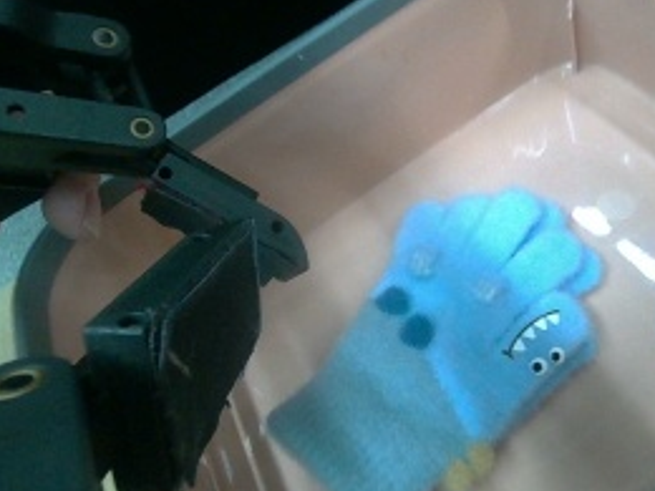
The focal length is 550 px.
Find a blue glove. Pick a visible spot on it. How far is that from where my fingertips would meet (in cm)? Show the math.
Where the fingertips would meet: pixel (450, 260), depth ≈ 11.2 cm
Blue glove: pixel (459, 343), depth ≈ 19.6 cm
Forward = object depth - fingertip depth = 19.6 - 11.2 = 8.4 cm
Right of the fingertips ≈ 1.0 cm
Down from the fingertips ≈ 3.5 cm
Straight-line distance = sqrt(forward^2 + right^2 + down^2) = sqrt(8.4^2 + 1.0^2 + 3.5^2) = 9.2 cm
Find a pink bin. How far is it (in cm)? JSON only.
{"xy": [578, 89], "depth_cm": 26.8}
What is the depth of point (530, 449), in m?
0.193
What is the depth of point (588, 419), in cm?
19.2
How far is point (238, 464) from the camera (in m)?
0.224
